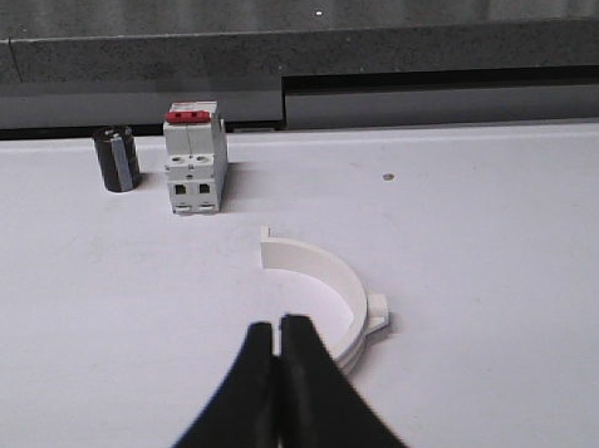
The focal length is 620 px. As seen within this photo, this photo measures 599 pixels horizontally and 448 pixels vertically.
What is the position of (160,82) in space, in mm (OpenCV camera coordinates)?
(-123, -126, 540)

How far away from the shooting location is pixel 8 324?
36.6 cm

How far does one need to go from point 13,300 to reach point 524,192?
14.21 inches

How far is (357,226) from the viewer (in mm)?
437

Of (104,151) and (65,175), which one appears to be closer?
(104,151)

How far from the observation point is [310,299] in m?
0.375

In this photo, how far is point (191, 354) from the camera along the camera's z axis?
34.0cm

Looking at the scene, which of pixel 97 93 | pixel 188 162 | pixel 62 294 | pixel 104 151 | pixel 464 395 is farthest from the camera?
pixel 97 93

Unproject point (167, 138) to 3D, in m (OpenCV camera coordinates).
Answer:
(-0.095, -0.061, 0.438)

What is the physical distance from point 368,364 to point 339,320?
37 millimetres

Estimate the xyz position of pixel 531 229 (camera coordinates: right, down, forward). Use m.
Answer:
(0.157, 0.003, 0.427)

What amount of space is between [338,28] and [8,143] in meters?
0.322

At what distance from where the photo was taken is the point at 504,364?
32.8 cm

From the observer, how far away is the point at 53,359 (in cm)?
34.1

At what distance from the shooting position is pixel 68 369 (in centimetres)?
33.4

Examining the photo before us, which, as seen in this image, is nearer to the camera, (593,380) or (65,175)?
(593,380)

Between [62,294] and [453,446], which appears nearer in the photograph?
[453,446]

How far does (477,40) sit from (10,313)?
15.89 inches

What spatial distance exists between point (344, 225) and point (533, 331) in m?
0.144

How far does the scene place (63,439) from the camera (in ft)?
0.977

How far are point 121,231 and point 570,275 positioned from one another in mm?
299

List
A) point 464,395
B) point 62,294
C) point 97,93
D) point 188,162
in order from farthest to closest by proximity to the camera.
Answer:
1. point 97,93
2. point 188,162
3. point 62,294
4. point 464,395

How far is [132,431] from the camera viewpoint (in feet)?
0.987
